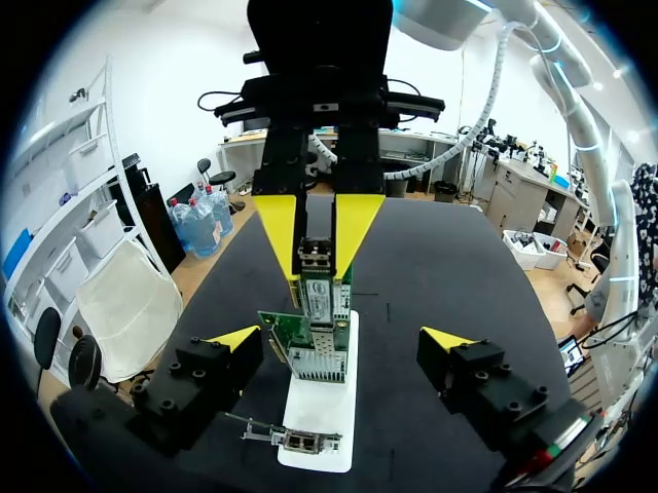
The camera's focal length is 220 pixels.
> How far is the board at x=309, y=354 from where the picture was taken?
Roughly 17.2 centimetres.
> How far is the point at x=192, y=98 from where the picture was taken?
Roughly 151.0 centimetres.
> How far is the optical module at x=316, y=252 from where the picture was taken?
Roughly 10.7 centimetres.
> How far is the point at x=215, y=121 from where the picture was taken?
Roughly 201.2 centimetres.
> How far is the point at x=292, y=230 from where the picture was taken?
Roughly 10.8 centimetres.
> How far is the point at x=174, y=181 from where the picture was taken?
Roughly 166.2 centimetres.
